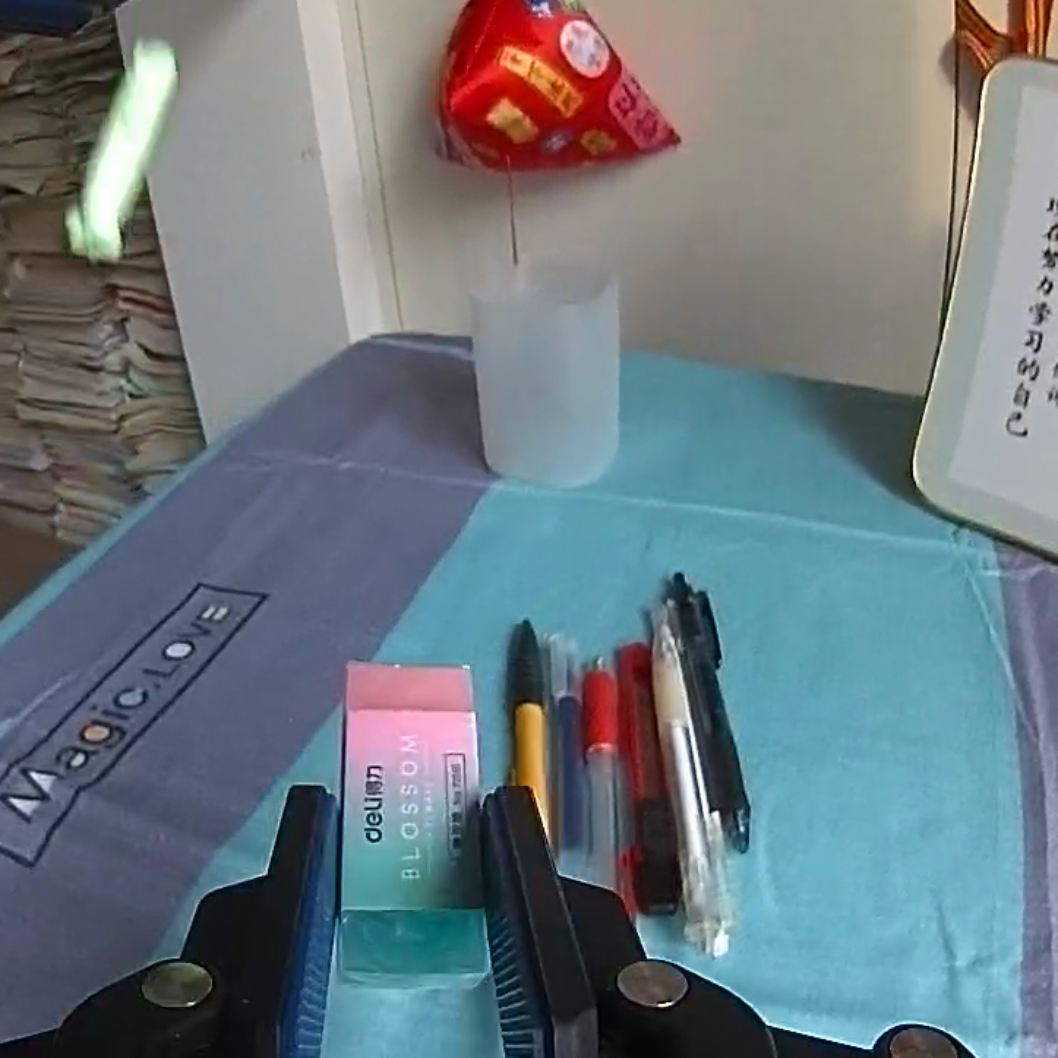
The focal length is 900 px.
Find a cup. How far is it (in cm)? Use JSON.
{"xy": [540, 322], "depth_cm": 39.6}
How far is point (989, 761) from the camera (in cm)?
26.6
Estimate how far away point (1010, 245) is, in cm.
33.9
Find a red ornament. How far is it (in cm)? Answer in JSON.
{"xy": [531, 78], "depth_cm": 56.4}
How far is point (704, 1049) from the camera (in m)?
0.069
